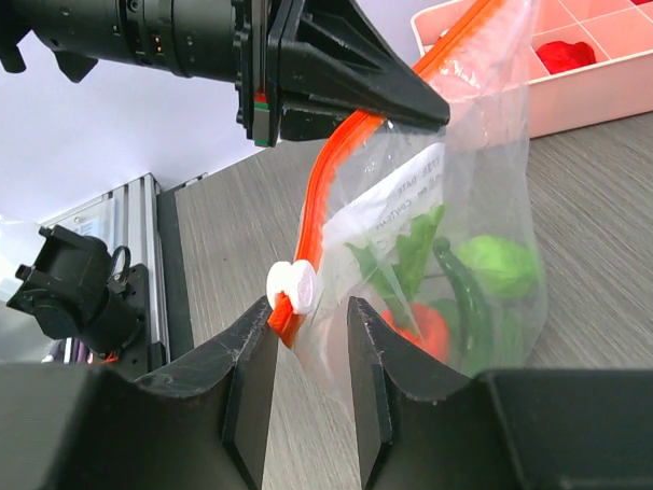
Question: Are the gripper fingertips closer than 1 inch to the white slider at (293,288)? Reply YES or NO.
Answer: YES

